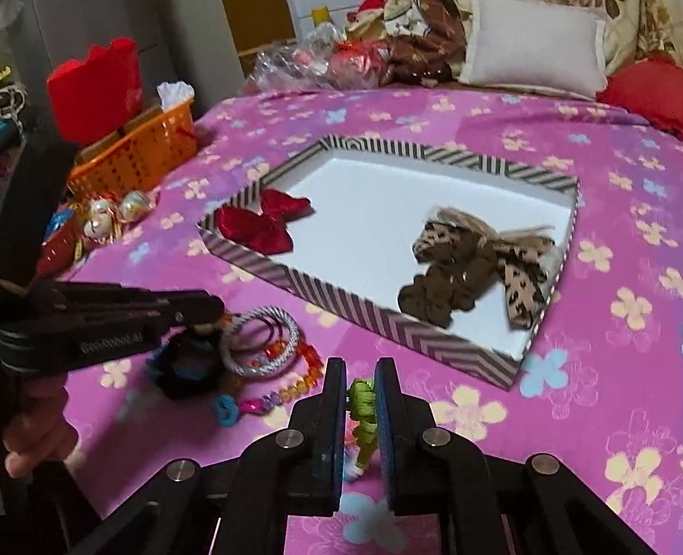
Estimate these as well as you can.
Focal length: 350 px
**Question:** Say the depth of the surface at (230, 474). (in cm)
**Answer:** Approx. 7 cm

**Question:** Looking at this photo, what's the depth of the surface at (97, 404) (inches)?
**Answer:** Approx. 10 in

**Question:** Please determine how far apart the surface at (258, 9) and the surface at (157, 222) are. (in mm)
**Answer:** Approx. 1223 mm

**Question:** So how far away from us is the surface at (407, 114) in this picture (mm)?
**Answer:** Approx. 580 mm

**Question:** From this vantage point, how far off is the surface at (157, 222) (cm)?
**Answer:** Approx. 47 cm

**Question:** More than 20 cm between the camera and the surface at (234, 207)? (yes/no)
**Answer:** Yes

